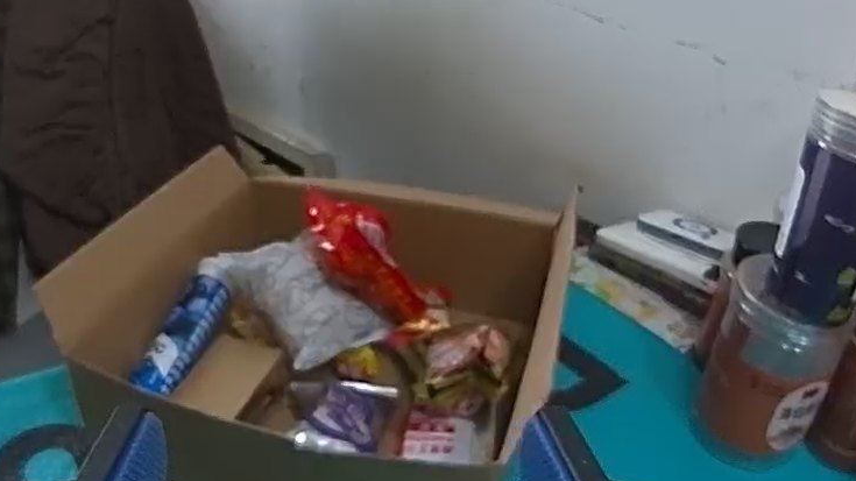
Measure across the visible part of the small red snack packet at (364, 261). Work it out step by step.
Real size ≈ 9.8 cm
Edge pixels: (324, 193), (402, 324)
Size in pixels = √((402 - 324)² + (324 - 193)²) = 152 px
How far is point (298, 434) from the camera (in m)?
0.350
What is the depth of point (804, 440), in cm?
38.3
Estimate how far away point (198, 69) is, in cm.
96.7
